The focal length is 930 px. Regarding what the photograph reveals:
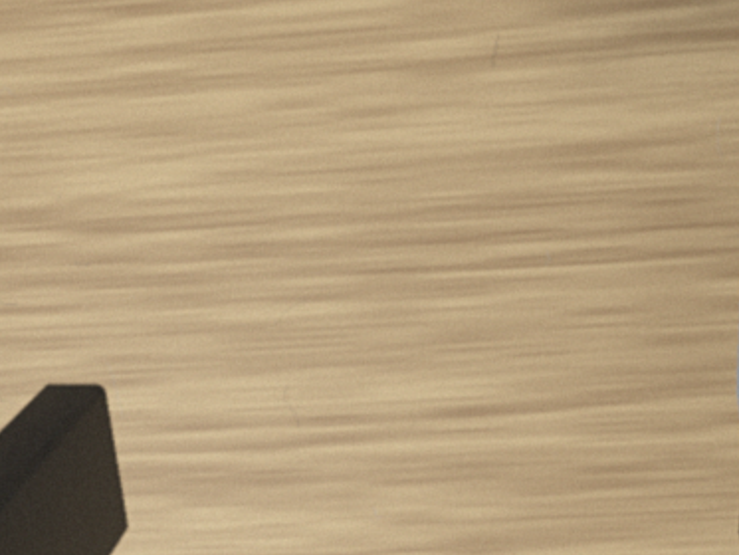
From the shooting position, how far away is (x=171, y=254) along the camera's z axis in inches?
9.02

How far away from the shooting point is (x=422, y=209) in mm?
215

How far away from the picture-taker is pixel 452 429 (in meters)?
0.22

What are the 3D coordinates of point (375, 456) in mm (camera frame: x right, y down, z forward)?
(2, 43, 228)

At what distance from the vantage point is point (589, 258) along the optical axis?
0.685ft

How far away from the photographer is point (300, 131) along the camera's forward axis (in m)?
0.22

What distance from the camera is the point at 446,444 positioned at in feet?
0.73

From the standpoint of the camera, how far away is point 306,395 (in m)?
0.23

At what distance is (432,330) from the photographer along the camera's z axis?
220mm

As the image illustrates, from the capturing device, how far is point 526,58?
20.4 centimetres
